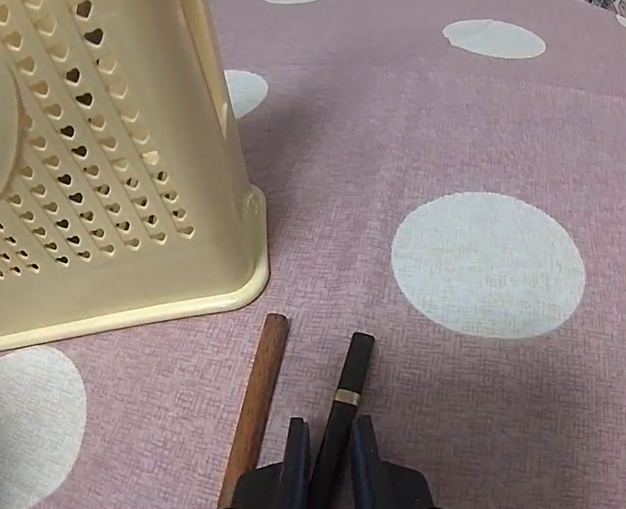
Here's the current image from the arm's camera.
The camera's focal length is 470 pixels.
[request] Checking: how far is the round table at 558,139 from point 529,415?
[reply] about 141 millimetres
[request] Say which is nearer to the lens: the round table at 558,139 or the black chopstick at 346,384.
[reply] the black chopstick
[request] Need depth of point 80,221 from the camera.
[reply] about 125 millimetres
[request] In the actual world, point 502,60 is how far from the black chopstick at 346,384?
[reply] about 227 millimetres
